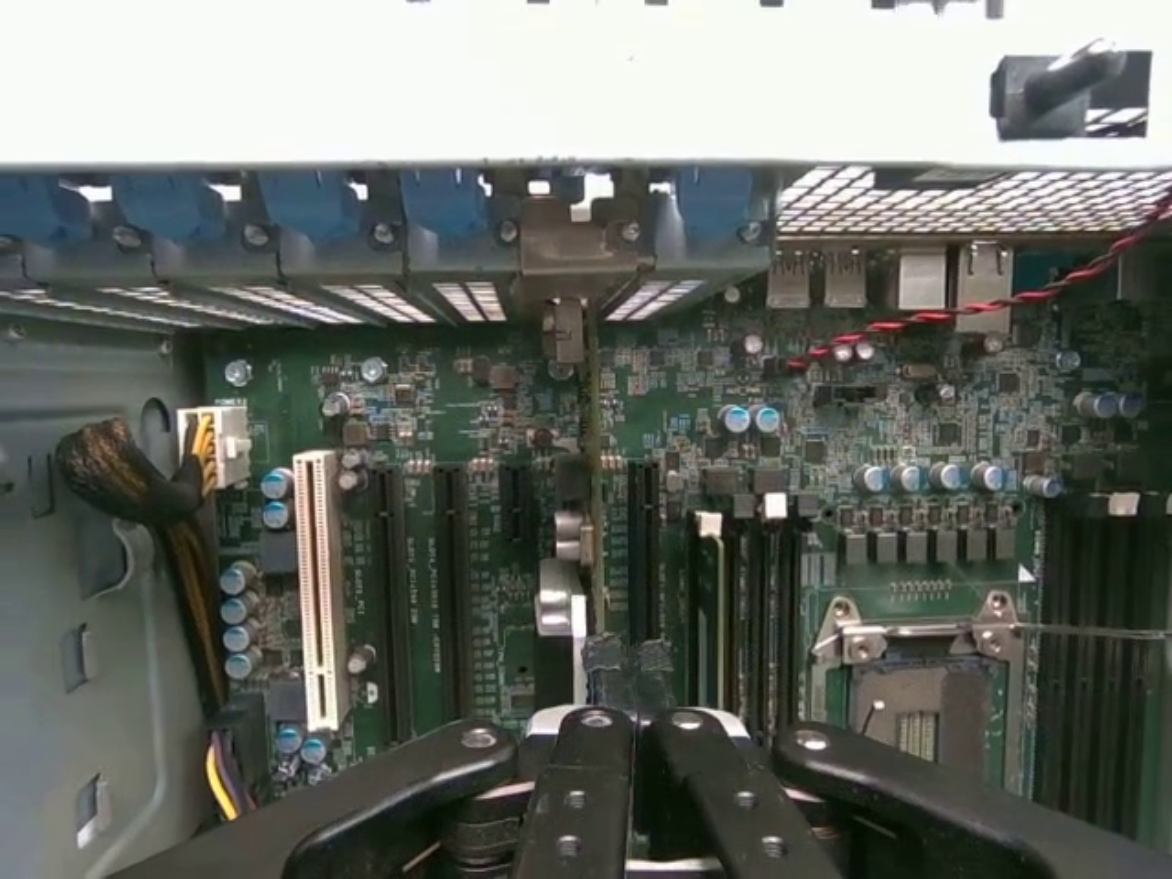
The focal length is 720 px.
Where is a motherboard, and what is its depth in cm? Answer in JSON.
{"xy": [478, 526], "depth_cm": 23.3}
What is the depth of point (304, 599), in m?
0.22
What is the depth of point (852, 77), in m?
0.08
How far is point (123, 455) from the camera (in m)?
0.16
